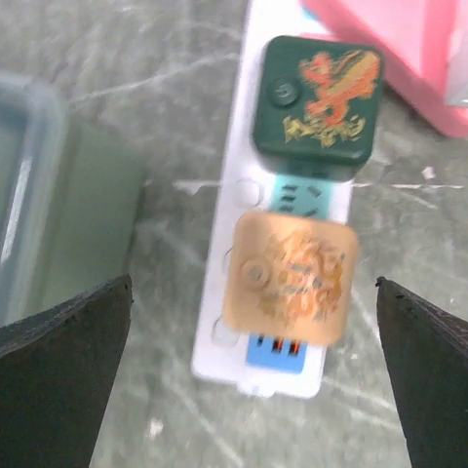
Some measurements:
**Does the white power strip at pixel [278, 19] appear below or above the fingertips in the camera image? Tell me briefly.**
In the camera image, the white power strip at pixel [278, 19] is above the fingertips.

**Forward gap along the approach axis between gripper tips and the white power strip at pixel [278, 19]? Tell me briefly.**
176 mm forward.

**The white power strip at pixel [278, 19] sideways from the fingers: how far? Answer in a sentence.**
I'd say 9 mm right.

